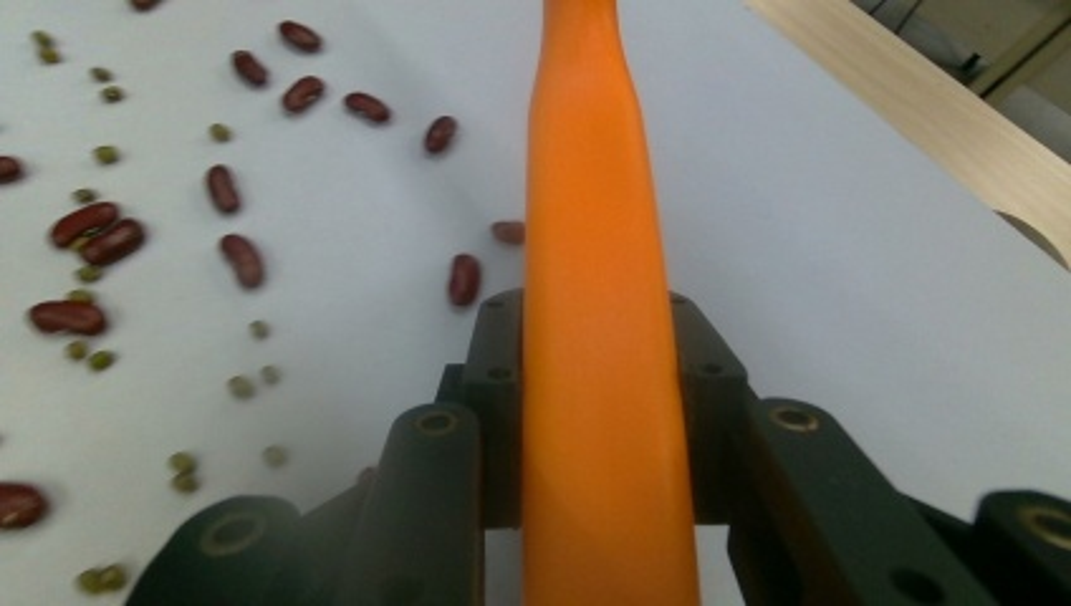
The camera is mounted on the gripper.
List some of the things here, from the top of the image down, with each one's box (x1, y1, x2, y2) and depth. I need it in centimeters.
1. red kidney bean: [278, 20, 323, 53]; 18.6 cm
2. red kidney bean: [232, 50, 268, 86]; 17.5 cm
3. red kidney bean: [283, 76, 326, 114]; 17.3 cm
4. red kidney bean: [344, 91, 392, 124]; 17.6 cm
5. red kidney bean: [424, 116, 457, 154]; 17.5 cm
6. red kidney bean: [205, 164, 240, 215]; 15.2 cm
7. red kidney bean: [51, 202, 119, 247]; 14.3 cm
8. red kidney bean: [78, 217, 147, 265]; 14.1 cm
9. red kidney bean: [490, 220, 525, 245]; 16.4 cm
10. red kidney bean: [220, 235, 265, 290]; 14.4 cm
11. red kidney bean: [447, 252, 480, 306]; 15.1 cm
12. red kidney bean: [28, 300, 109, 336]; 12.9 cm

